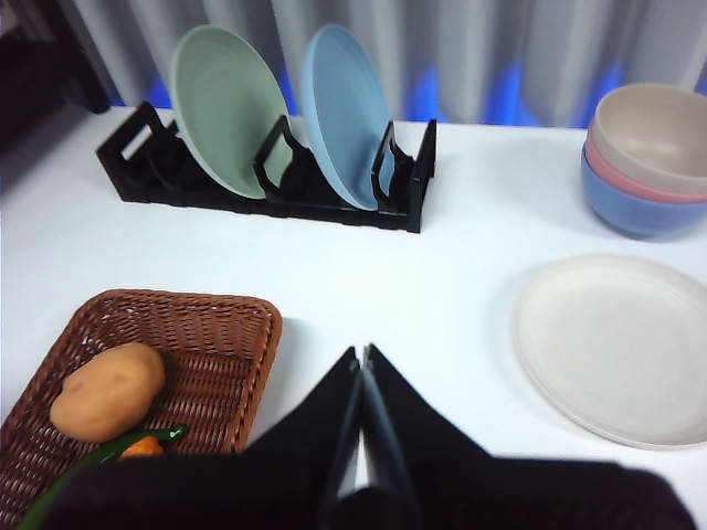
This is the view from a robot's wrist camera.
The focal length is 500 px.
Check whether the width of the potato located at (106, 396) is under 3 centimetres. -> no
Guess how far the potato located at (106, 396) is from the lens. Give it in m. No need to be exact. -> Approximately 0.38 metres.
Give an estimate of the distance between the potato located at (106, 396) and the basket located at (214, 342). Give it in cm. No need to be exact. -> Just about 10 centimetres.
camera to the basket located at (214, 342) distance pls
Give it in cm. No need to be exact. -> It's 46 centimetres away.
